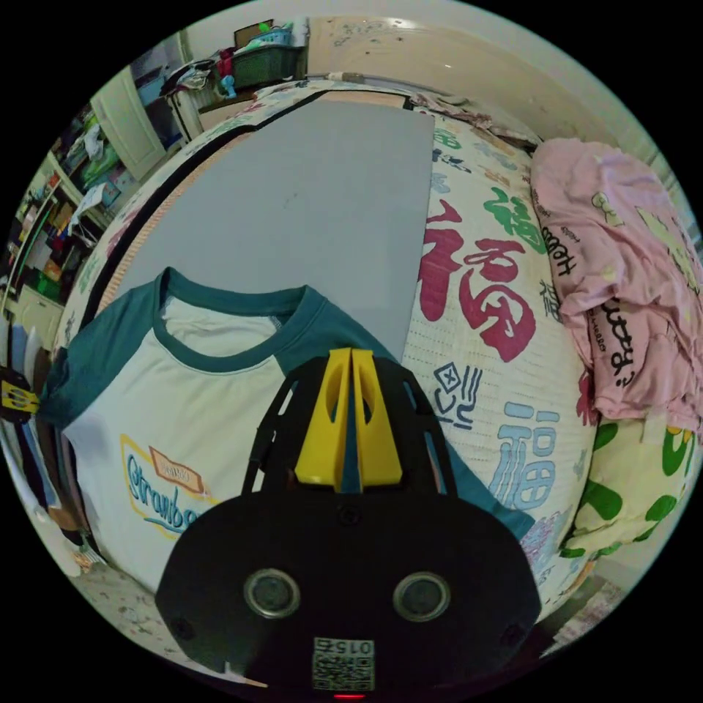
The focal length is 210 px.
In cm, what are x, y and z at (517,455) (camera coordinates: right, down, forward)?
(20.6, 11.5, 18.4)

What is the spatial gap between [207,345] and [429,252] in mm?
283

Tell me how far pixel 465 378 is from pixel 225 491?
277 millimetres

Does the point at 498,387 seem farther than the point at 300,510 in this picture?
Yes

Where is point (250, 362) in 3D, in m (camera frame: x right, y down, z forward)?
(-0.096, 0.003, 0.190)

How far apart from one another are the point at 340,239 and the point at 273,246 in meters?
0.08

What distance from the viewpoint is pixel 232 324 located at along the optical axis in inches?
7.80

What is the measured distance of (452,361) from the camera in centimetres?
20.3

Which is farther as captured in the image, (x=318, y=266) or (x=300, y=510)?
(x=318, y=266)

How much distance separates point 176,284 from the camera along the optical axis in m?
0.20

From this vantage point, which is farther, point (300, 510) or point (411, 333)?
point (411, 333)

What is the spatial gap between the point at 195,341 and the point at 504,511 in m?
0.42

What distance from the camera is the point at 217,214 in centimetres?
23.4

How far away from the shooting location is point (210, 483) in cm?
16.2

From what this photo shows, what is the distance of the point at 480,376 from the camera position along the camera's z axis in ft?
0.66

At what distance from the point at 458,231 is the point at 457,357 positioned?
0.624 ft

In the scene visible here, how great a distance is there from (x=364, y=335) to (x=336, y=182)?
0.26 metres

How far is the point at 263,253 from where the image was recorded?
0.716 ft

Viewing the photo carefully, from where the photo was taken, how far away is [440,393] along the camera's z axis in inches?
7.63

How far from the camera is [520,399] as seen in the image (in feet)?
0.65

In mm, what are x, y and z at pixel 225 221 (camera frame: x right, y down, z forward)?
(-179, -201, 230)

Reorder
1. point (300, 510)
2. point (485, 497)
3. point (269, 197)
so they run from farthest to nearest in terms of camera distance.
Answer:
point (269, 197), point (485, 497), point (300, 510)

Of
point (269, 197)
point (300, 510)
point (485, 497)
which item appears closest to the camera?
point (300, 510)
